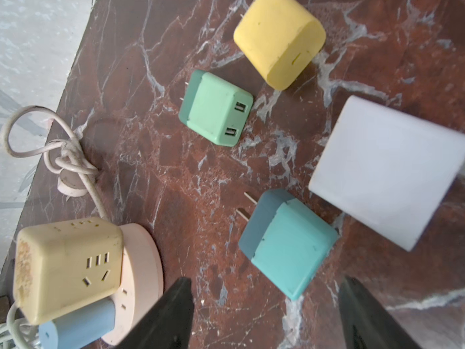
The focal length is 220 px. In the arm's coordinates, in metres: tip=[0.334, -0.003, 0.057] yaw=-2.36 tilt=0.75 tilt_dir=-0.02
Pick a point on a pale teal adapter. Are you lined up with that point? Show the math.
Pale teal adapter: pixel (286, 241)
Spot straight below the gripper: (296, 262)
Error right in the picture ≈ -0.006 m
Error up in the picture ≈ 0.009 m
Picture right, in the arm's axes = (cos(yaw), sin(yaw)) = (cos(-2.36), sin(-2.36)) = (-0.710, -0.704)
Picture up, in the arm's axes = (-sin(yaw), cos(yaw)) = (0.704, -0.710)
Move = error right · picture right + error up · picture up = -0.006 · (-0.710, -0.704) + 0.009 · (0.704, -0.710) = (0.011, -0.002) m
Target = tip + move = (0.334, -0.003) + (0.011, -0.002) = (0.345, -0.005) m
Distance to move = √(0.011² + (-0.002)²) = 0.011 m
Lined up (within 0.02 m)? 0.011 < 0.02, so yes
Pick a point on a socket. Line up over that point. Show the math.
Socket: pixel (67, 271)
Spot straight below the gripper: (296, 262)
Error right in the picture ≈ -0.167 m
Error up in the picture ≈ -0.028 m
Picture right, in the arm's axes = (cos(yaw), sin(yaw)) = (cos(-2.36), sin(-2.36)) = (-0.710, -0.704)
Picture up, in the arm's axes = (-sin(yaw), cos(yaw)) = (0.704, -0.710)
Move = error right · picture right + error up · picture up = -0.167 · (-0.710, -0.704) + (-0.028) · (0.704, -0.710) = (0.099, 0.137) m
Target = tip + move = (0.334, -0.003) + (0.099, 0.137) = (0.433, 0.134) m
Distance to move = √(0.099² + 0.137²) = 0.169 m
Lined up before moving (within 0.02 m)? 0.169 ≥ 0.02, so no
